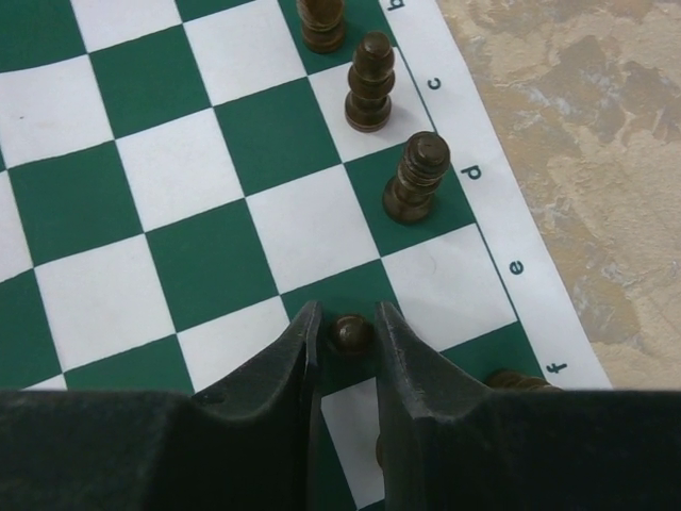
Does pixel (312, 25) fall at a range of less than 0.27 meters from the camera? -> Yep.
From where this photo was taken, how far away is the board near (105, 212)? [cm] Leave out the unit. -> 16.4
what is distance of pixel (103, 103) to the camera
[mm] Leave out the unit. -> 171
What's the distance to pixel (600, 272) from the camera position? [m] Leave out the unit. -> 0.162
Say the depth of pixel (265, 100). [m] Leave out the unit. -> 0.172
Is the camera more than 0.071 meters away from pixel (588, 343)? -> Yep.
